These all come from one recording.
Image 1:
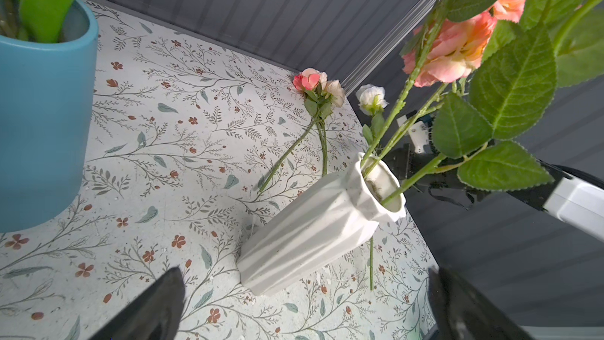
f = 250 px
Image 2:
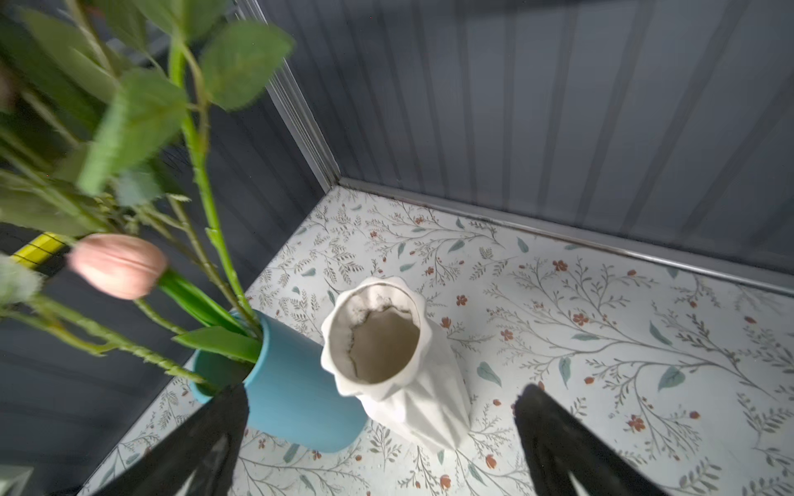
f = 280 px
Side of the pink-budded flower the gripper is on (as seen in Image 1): left
